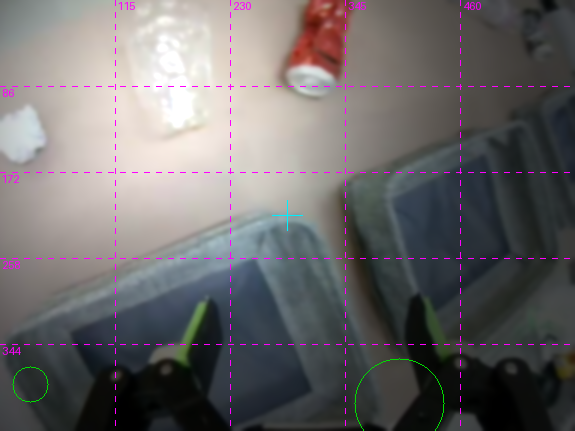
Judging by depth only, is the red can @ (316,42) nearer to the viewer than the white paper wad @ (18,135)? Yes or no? no
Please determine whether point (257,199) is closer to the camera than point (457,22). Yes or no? yes
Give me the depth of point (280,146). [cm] 34.6
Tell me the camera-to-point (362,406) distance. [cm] 29.2
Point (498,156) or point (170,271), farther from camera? point (498,156)
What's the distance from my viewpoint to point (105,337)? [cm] 27.8
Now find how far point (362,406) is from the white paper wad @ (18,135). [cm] 42.1
